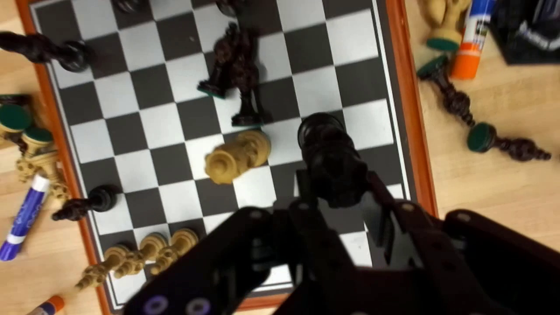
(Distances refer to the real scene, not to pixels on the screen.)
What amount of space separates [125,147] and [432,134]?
0.31m

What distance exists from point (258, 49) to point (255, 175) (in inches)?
4.77

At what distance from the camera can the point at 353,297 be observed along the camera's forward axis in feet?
0.24

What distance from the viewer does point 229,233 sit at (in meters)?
0.11

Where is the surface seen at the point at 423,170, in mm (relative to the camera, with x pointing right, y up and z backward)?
(135, -12, -304)

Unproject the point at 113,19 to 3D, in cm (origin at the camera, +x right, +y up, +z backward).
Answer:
(-16.3, 13.6, -31.5)

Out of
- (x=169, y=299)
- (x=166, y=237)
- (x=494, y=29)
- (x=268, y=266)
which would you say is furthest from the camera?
(x=166, y=237)

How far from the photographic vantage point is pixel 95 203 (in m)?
0.32

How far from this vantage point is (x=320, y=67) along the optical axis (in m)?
0.30

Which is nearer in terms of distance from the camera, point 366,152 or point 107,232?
point 366,152

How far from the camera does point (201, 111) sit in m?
0.32

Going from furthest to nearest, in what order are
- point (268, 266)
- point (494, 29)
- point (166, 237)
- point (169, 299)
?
point (166, 237), point (494, 29), point (268, 266), point (169, 299)

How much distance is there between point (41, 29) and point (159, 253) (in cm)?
25.7

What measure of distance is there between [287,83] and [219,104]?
6.9 centimetres

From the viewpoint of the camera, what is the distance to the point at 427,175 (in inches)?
12.01

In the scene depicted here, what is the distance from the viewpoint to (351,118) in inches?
11.81

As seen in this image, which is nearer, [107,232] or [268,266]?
[268,266]

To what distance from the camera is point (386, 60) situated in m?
0.29

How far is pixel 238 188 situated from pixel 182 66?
0.13 m

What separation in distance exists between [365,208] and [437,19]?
0.21 meters

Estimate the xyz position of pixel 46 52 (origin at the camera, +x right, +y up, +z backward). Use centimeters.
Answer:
(-20.1, 9.0, -27.5)

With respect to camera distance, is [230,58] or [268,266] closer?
[268,266]

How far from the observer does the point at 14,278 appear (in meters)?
0.39
